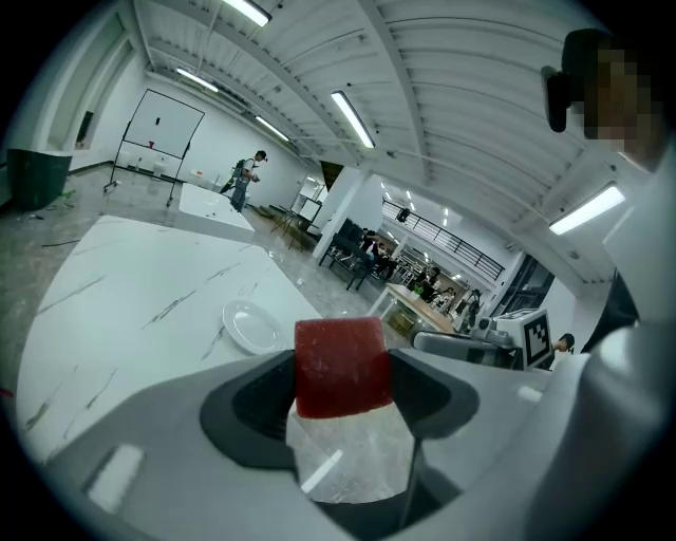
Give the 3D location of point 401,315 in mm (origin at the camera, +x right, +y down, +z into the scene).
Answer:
(1162, 821, 2816)

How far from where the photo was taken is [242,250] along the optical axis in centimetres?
63.4

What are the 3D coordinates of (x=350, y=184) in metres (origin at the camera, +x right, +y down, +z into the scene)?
(0.300, -2.536, 4.274)

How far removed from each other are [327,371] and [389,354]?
0.142ft

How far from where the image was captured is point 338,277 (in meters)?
3.840

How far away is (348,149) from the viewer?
3421mm

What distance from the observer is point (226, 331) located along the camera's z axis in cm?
29.1

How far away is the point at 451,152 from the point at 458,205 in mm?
1115

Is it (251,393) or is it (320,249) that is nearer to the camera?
(251,393)

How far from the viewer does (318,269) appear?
11.601 feet

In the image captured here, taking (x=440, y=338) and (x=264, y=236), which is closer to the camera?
(x=440, y=338)

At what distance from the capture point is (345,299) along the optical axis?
294.0 centimetres

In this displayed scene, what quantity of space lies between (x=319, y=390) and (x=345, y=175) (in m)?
5.160

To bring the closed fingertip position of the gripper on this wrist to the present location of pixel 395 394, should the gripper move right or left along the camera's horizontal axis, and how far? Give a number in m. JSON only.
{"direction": "right", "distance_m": 0.031}

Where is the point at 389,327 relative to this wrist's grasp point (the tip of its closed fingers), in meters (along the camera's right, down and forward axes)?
(0.916, 0.985, 2.710)

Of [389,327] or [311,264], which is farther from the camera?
[311,264]

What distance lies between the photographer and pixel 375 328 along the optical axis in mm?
107

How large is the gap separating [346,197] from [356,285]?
2286 millimetres

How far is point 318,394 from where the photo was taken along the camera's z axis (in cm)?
9.0

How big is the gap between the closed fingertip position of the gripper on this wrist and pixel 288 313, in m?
0.398

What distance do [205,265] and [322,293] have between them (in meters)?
2.266

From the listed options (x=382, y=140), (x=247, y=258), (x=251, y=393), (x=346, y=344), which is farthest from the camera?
(x=382, y=140)

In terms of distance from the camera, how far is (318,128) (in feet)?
10.989

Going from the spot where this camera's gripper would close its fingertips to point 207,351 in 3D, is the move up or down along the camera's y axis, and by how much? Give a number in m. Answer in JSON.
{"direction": "down", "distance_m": 0.096}

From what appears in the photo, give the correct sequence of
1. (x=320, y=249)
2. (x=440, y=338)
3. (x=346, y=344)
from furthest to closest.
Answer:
(x=320, y=249), (x=440, y=338), (x=346, y=344)

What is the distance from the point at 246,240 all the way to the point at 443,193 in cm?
350.4

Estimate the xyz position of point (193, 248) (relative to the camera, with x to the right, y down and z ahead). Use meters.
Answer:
(-0.506, -0.079, 0.436)
